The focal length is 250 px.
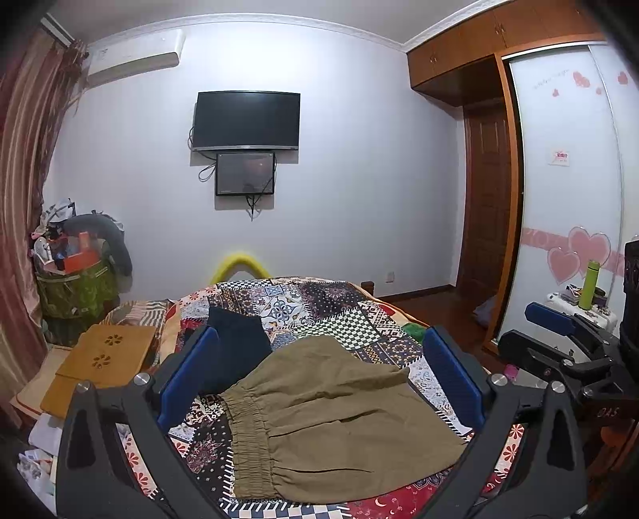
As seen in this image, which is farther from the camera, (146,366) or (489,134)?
(489,134)

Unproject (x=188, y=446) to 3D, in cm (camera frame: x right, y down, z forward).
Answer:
(-25.9, 36.9, 32.0)

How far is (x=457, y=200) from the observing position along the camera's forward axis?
2272mm

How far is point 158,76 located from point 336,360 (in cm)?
211.4

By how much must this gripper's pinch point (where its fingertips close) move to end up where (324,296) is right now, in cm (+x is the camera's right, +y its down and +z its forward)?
(1.8, 11.7, 83.7)

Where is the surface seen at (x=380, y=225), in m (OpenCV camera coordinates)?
(0.504, -0.268, 2.011)

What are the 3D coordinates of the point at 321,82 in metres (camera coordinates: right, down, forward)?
(0.007, -1.364, 1.564)

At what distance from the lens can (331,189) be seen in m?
1.80

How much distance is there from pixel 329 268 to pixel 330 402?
5.113 ft

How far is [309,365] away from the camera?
49.4 centimetres

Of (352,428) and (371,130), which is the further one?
(371,130)

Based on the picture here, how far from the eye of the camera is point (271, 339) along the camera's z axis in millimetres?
749

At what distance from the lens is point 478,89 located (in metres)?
1.46

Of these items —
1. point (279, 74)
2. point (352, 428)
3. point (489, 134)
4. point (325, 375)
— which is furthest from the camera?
point (489, 134)

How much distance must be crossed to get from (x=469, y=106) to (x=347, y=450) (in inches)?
113.70

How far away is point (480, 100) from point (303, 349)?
2671 millimetres

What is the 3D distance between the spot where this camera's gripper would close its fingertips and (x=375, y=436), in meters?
0.29

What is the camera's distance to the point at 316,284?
41.44 inches

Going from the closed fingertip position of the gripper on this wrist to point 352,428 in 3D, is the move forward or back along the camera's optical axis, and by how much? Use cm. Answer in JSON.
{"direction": "forward", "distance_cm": 17.3}

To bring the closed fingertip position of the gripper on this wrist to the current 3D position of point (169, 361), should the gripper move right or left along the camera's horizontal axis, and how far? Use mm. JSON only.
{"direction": "left", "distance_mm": 60}

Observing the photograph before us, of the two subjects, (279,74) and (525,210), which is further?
(279,74)

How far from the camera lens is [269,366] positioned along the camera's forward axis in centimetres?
51.4

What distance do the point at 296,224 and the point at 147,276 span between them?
1.20 metres

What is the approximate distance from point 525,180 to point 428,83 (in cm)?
128.7

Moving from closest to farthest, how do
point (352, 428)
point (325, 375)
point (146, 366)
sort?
point (352, 428), point (325, 375), point (146, 366)

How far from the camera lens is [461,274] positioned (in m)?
2.33

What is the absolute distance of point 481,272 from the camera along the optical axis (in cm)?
205.2
